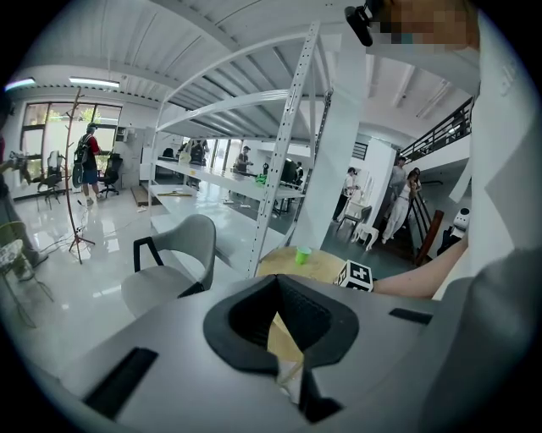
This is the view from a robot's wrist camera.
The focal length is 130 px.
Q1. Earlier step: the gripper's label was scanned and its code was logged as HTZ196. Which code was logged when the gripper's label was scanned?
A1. HTZ196

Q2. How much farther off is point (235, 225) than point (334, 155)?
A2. by 33.8 centimeters

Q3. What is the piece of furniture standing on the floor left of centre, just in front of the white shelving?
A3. A grey chair with armrests

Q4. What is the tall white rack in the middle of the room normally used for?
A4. It is normally used for storing things on its shelves.

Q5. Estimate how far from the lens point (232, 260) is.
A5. About 67.3 centimeters from the camera.

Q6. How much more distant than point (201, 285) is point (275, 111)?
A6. My estimate is 11.4 centimeters.

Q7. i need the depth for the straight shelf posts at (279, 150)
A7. Depth: 45.1 centimeters.

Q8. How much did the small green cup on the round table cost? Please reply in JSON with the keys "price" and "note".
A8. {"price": null, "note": "The photo can't show what the green cup cost."}

